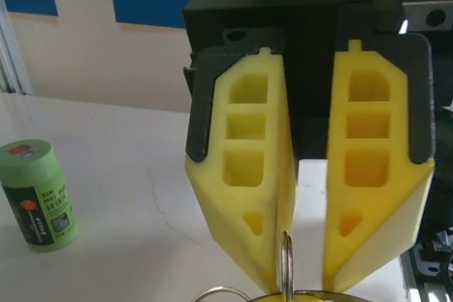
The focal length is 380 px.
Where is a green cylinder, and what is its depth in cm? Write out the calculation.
Pixel: (36, 195)
Edges: (17, 140), (59, 248)
Span in pixels = √((59 − 17)² + (248 − 140)²) = 116 px
Real span ≈ 11.5 cm
Distance = focal length × real span / span in pixels = 380 × 11.5 / 116 = 37.7 cm
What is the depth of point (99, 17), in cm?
69.9
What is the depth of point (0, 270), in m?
0.369
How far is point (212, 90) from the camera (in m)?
0.107
